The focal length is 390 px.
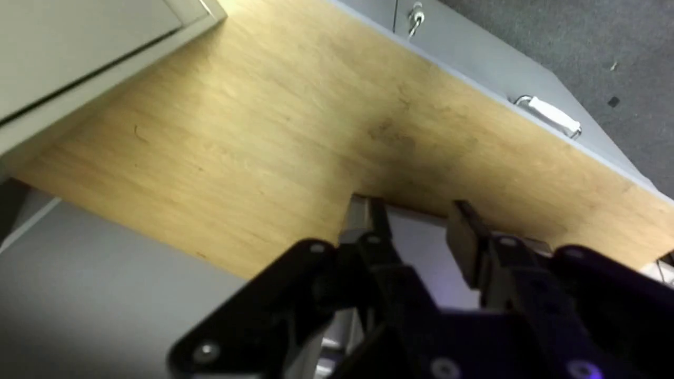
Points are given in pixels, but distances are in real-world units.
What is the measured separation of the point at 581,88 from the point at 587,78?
0.117ft

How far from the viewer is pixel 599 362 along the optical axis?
0.237 feet

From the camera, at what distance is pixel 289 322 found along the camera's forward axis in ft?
0.364

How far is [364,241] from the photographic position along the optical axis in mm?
129

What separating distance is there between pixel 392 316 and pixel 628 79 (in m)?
1.652

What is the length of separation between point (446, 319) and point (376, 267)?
0.083 ft

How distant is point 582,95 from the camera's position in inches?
54.66

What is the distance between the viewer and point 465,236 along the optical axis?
15.2 centimetres

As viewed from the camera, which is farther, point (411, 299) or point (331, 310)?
point (331, 310)

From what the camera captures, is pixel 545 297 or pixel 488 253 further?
pixel 488 253

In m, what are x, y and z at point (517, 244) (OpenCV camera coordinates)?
(0.058, 0.017, 0.126)

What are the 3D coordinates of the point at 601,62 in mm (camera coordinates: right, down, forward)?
(895, -441, 1322)

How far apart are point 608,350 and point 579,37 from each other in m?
1.487

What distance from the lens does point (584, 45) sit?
129.7 cm

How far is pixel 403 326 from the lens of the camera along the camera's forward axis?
83 mm

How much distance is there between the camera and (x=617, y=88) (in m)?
1.362

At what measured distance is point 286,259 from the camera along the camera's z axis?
12.0cm

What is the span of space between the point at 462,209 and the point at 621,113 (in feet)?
5.263

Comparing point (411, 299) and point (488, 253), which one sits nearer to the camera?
point (411, 299)

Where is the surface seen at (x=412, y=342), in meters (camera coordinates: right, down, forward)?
(0.015, 0.030, 0.077)

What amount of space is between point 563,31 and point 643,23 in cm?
23.9
